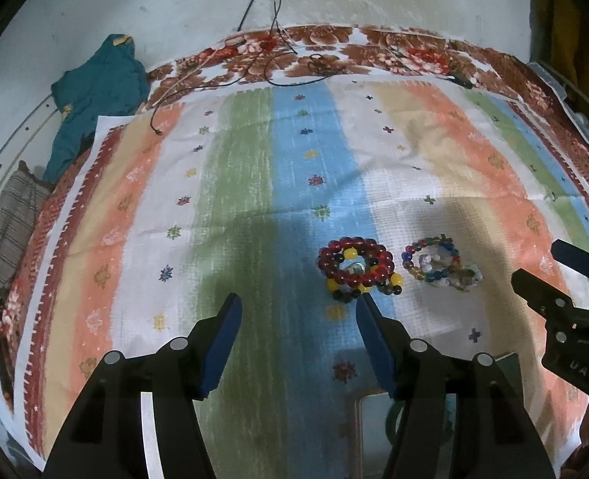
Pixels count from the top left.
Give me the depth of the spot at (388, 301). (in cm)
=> 22
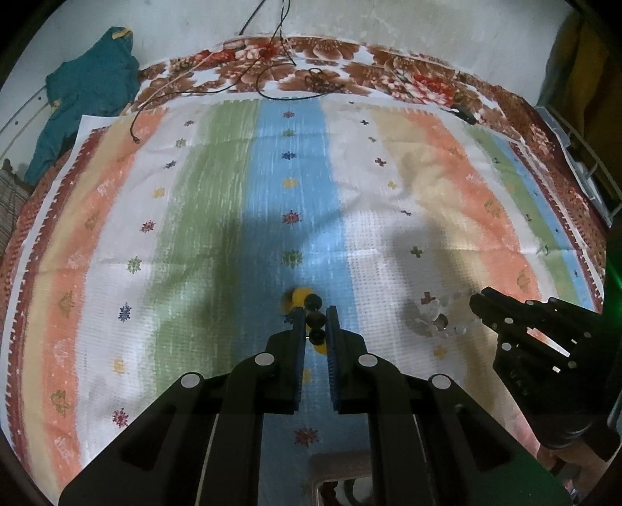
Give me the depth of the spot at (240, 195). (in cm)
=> 29
